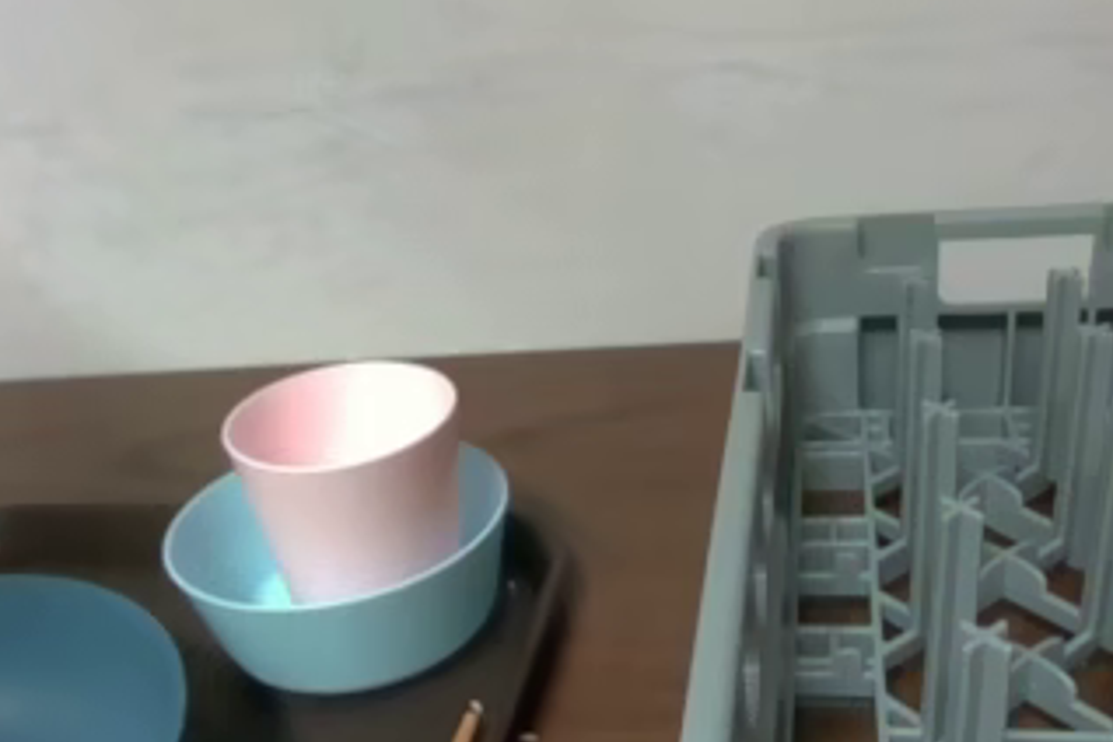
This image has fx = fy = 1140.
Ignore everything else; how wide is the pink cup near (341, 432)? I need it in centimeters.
Best guess: 6.7 centimetres.
